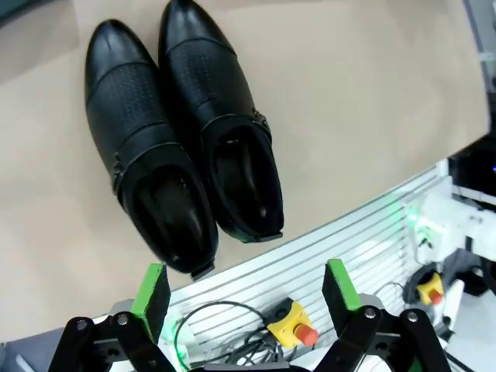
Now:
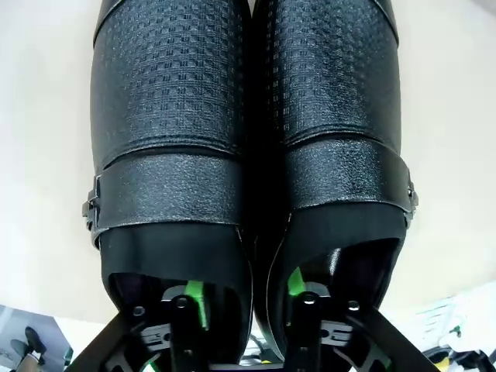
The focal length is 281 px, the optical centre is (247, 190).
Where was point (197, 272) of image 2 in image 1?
[170, 163]
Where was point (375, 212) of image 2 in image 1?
[234, 121]
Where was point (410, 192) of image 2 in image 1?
[256, 113]
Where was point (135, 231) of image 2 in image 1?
[140, 159]
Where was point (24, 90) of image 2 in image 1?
[41, 146]
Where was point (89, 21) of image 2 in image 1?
[74, 96]
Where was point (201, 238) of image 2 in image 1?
[167, 151]
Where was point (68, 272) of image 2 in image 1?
[94, 265]
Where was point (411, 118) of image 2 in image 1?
[266, 87]
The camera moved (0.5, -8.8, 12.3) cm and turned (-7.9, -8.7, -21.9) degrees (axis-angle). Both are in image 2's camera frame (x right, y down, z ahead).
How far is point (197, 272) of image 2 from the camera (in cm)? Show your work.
Match in image 1: (170, 163)
Lens distortion: small
With the camera's turn undone = (170, 163) rotated by (7.9, 8.7, 21.9) degrees = (235, 106)
Parallax in y = 106 − 272 = -166 px
Pixels from centre = 106 − 190 = -84 px
Depth = (focal length × move down − pixels from centre × move ahead) / parallax = (281 × (-8.8) − (-84) × 12.3) / (-166) = (-2472.8 − (-1033.2)) / (-166) = -1439.6 / (-166) = 8.7 cm
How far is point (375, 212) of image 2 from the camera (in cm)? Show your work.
Match in image 1: (234, 121)
Lens distortion: too large to triangulate
Depth ≈ 9.2 cm
